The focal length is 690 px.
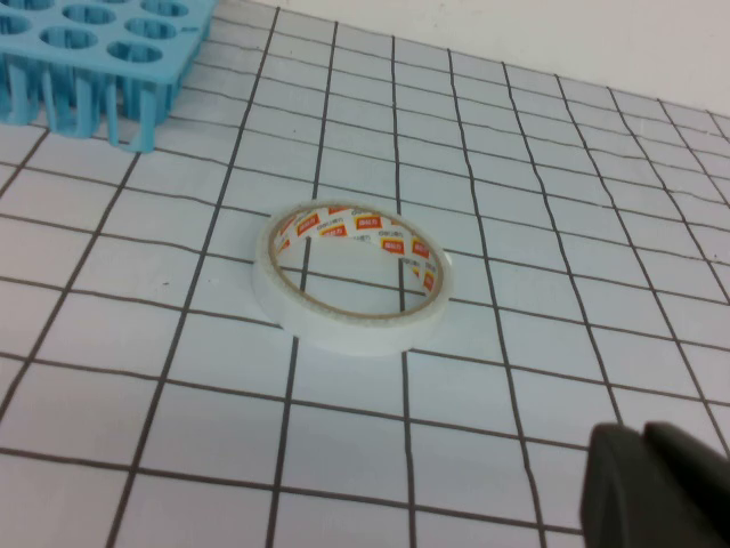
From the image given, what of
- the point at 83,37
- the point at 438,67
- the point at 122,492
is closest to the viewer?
the point at 122,492

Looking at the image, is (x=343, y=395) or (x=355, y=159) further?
(x=355, y=159)

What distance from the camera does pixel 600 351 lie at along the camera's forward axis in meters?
0.312

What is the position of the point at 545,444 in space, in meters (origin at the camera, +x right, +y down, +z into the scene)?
(0.072, 0.062, 0.264)

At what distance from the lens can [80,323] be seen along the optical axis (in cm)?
25.5

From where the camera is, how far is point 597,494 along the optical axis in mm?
105

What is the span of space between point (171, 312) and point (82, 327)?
0.032 m

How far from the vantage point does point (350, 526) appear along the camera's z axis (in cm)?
22.1

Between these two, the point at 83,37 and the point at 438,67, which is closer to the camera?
the point at 83,37

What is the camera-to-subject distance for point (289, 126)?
393 millimetres

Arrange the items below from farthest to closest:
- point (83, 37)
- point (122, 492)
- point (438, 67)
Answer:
point (438, 67)
point (83, 37)
point (122, 492)

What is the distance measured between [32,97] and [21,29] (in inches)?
1.22

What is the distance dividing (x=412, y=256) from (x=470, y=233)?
0.182 feet

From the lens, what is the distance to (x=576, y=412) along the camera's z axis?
11.03 inches

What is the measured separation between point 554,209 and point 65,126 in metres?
0.262

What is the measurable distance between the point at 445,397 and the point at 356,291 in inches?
2.44

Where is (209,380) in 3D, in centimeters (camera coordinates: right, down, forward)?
(-5.3, 3.6, 24.9)

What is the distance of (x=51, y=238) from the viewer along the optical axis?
0.931 feet

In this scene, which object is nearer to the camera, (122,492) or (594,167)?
(122,492)

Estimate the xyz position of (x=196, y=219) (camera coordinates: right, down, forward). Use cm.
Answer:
(-7.2, -2.8, 31.3)

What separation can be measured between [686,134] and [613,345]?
0.882 ft

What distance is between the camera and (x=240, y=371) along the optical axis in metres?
0.255

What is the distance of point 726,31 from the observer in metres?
0.510
